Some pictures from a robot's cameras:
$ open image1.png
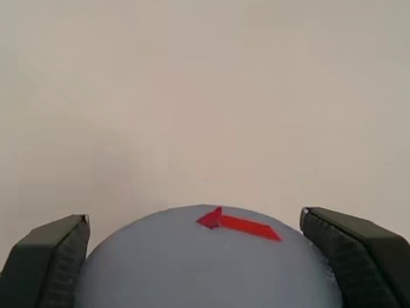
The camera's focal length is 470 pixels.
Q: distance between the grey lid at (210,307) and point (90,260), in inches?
Approx. 1.1 inches.
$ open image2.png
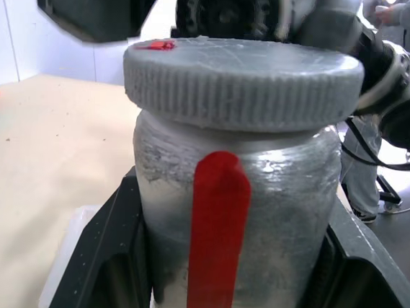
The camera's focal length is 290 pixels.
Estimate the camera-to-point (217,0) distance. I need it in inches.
Approx. 4.8 inches.
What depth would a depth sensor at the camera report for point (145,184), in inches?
Approx. 2.4 inches.
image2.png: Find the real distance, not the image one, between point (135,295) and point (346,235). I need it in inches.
Approx. 1.9 inches.
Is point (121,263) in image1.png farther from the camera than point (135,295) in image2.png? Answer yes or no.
Yes.
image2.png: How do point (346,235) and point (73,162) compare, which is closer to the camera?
Point (346,235).
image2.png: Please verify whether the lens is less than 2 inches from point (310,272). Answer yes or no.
No.
